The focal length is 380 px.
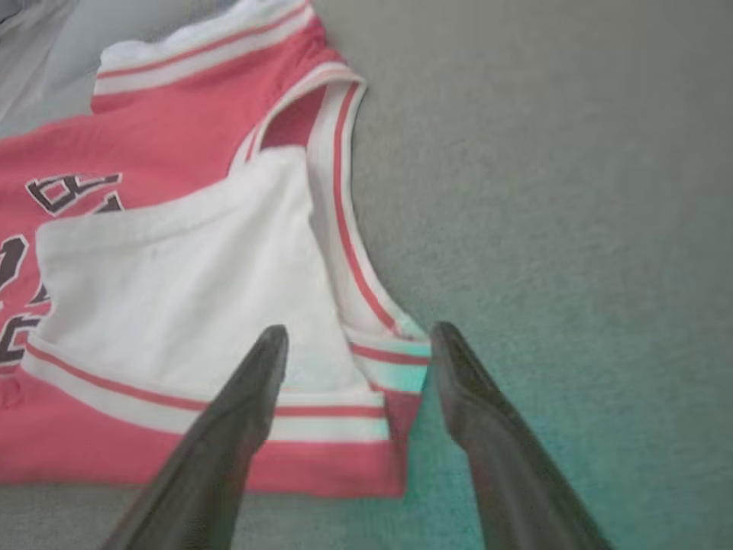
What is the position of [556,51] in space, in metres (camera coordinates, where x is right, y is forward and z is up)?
(0.090, 0.186, 0.105)

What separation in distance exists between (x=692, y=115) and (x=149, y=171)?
25.2cm

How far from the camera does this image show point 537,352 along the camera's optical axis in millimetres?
121

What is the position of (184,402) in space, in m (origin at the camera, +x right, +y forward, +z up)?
(-0.067, 0.132, -0.047)

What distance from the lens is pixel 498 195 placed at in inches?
5.99

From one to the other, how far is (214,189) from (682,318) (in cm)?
18.7

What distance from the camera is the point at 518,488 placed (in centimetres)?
6.4

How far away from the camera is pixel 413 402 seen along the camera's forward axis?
0.123 metres

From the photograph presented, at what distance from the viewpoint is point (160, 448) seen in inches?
5.03

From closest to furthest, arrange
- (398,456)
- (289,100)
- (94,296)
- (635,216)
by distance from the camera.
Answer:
(398,456)
(635,216)
(94,296)
(289,100)

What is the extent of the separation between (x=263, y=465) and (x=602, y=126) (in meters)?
0.184

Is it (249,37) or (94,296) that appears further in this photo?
(249,37)

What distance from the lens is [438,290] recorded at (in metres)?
0.139

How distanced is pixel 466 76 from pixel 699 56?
0.098 meters

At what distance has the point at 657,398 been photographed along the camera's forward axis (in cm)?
10.6

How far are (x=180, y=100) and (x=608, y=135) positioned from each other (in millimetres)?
226

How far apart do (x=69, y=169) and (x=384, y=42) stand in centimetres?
20.5

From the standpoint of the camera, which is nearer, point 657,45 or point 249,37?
point 657,45

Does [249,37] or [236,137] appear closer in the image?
[236,137]

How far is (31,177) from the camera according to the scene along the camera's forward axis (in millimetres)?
234

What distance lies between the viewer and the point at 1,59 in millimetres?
2212

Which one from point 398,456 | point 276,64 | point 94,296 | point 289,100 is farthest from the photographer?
point 276,64

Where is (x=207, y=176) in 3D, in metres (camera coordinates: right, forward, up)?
(-0.080, 0.191, 0.050)
